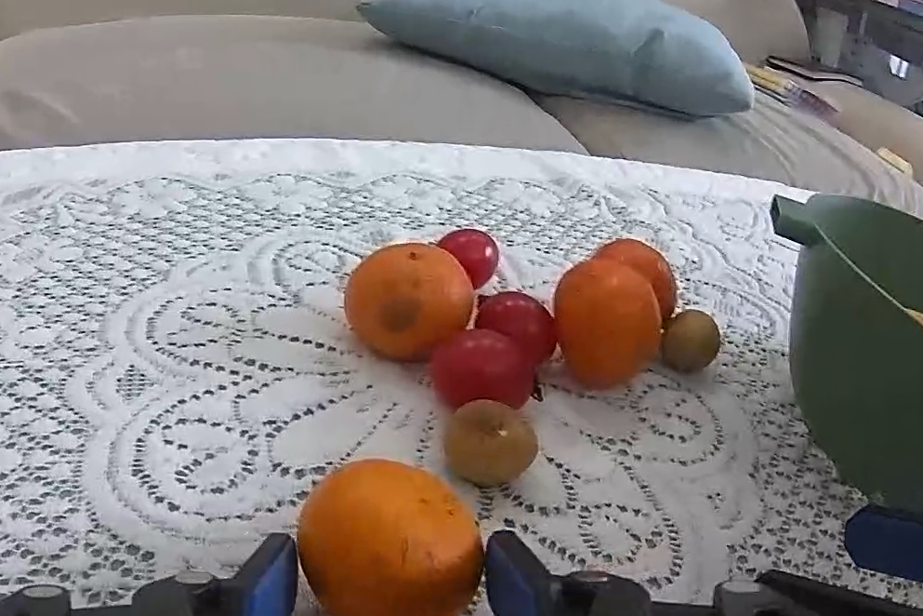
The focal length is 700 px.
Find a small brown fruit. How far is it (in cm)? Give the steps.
Position in the image: (491, 442)
Opposite edges: (445, 430), (534, 460)
Size in the image = √((534 − 445)² + (460 − 430)²) = 94 px
True size ≈ 2.9 cm
Depth = focal length × true size ÷ size in the image = 700 × 2.9 ÷ 94 = 21.6 cm
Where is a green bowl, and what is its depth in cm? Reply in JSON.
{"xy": [900, 405], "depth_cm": 18.3}
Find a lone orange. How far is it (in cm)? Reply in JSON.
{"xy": [388, 549], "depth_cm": 13.7}
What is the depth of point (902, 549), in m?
0.151
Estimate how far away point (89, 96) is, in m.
0.531
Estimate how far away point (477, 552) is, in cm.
14.6
